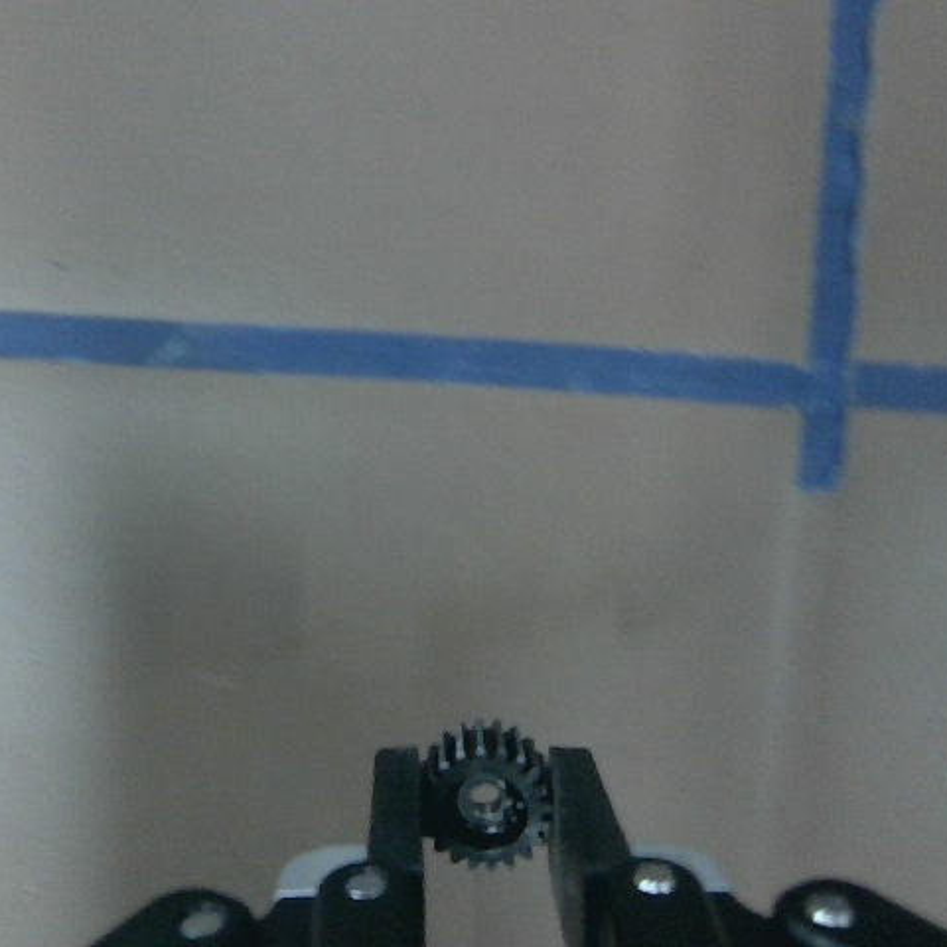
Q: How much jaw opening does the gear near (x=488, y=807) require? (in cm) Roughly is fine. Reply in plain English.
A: 2cm or so.
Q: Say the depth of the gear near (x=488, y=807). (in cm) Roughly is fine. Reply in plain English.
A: 14cm from the camera.
